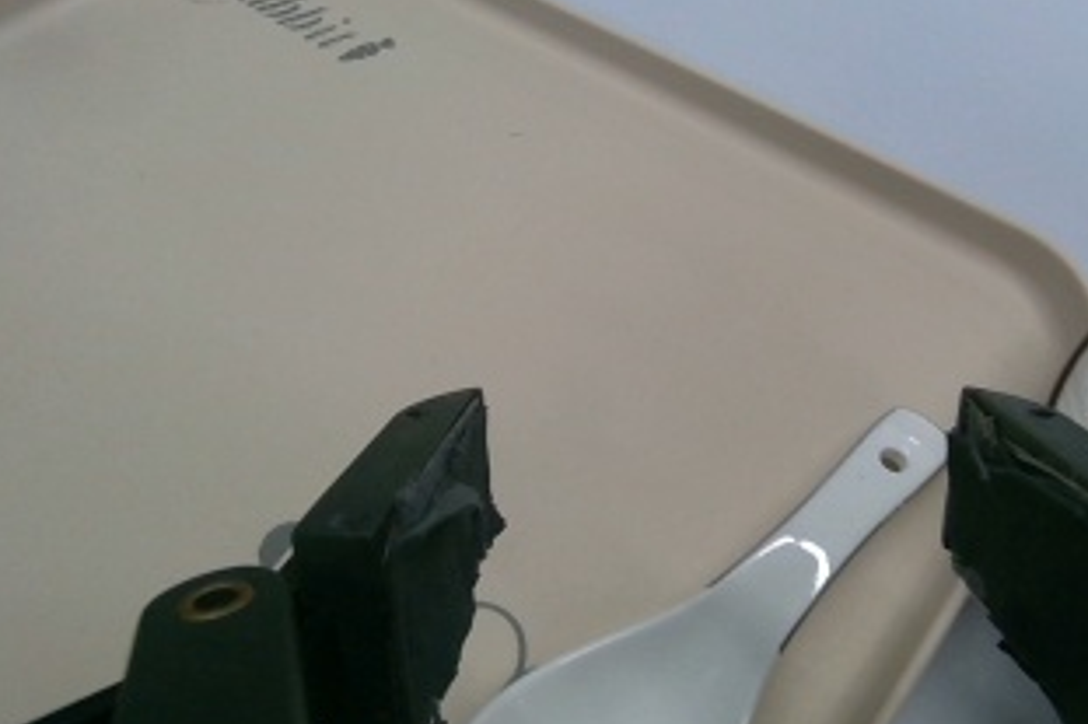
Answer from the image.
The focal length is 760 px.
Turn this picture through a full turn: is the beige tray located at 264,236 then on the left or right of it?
left
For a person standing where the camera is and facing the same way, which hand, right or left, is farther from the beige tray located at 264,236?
right
